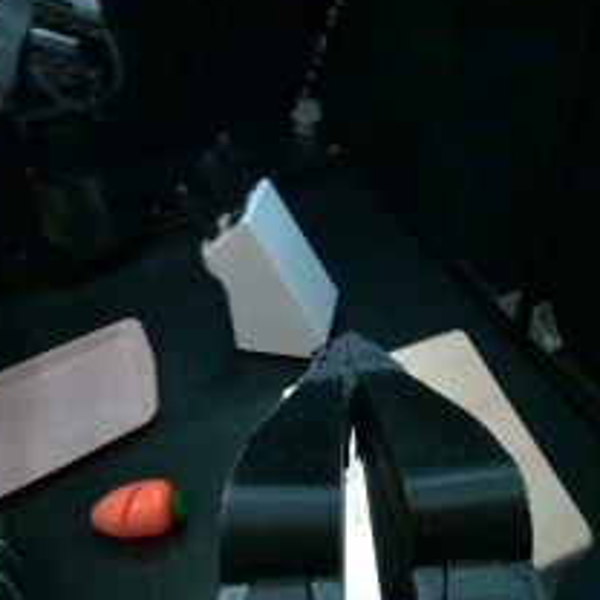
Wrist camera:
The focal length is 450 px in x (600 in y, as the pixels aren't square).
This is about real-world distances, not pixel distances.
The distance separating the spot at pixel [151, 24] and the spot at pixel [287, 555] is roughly 36.6 inches.
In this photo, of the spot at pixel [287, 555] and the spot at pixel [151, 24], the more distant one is the spot at pixel [151, 24].
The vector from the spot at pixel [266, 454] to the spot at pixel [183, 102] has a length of 36.6 inches.
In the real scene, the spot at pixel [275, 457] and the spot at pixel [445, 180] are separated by 21.6 inches, point to point.
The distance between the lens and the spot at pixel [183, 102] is 36.4 inches.
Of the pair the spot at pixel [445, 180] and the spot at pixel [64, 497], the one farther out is the spot at pixel [445, 180].
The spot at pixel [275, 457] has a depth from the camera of 3.3 inches.
